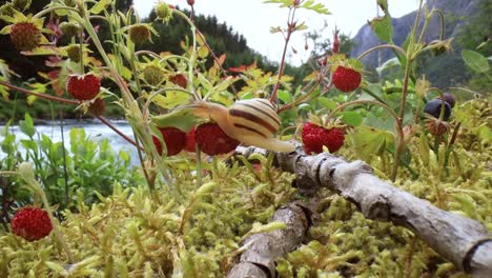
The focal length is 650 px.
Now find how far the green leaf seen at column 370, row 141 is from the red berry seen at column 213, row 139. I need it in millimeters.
Somewhere around 63 mm.
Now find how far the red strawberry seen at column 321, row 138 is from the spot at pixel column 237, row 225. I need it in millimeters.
Somewhere around 49 mm.
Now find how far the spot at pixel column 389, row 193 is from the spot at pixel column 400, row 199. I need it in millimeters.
Somewhere around 4 mm.
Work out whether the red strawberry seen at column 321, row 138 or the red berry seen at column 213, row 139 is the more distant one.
The red strawberry sits farther back.
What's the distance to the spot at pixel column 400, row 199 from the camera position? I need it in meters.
0.173 m.
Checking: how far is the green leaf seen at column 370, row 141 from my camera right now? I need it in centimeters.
23.7 cm or so.
